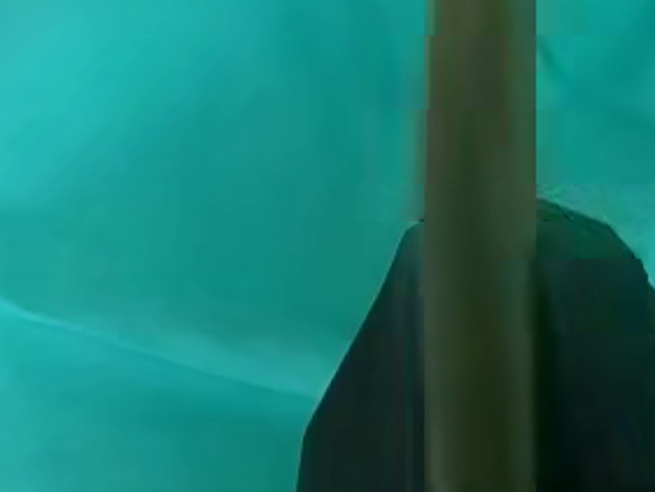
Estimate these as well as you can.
How far back from the lens is the spot at column 36, row 423 in mm? Leave out the unit. 160
What is the depth value of the spot at column 614, row 150 in mm? Leave out the unit. 131
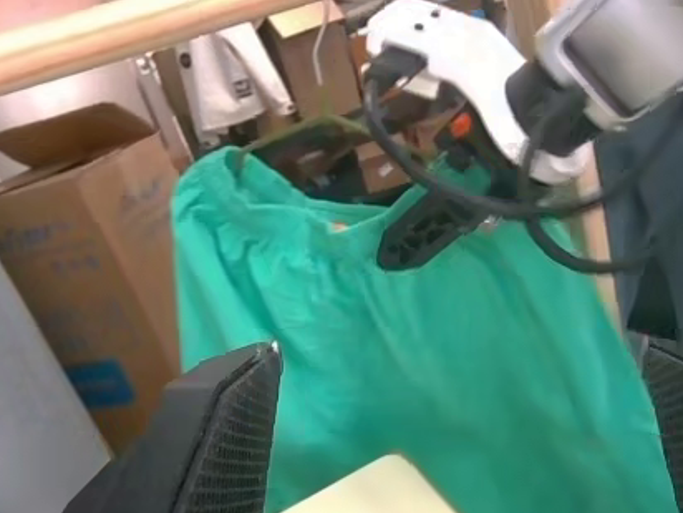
How far back from the lens is the spot at column 262, row 281 in mm? Leave out the unit. 456
What is the depth value of the spot at column 40, row 75 in mm? Leave out the unit. 322
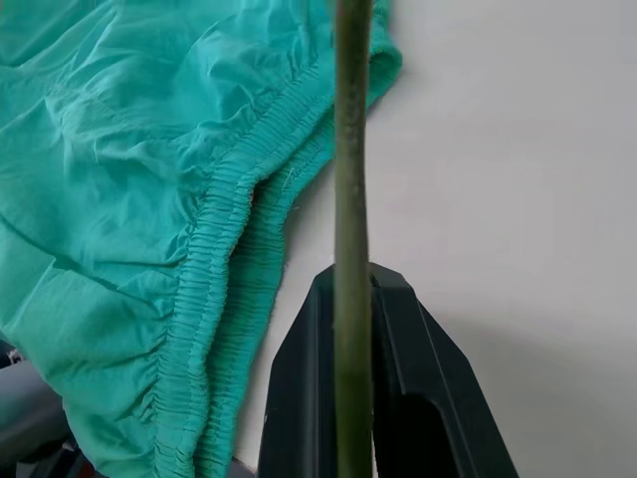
How far back from the lens is the spot at column 40, row 218 in mm? Leave out the unit. 167
What is the depth value of the spot at column 26, row 141 in mm? Leave out the unit. 191
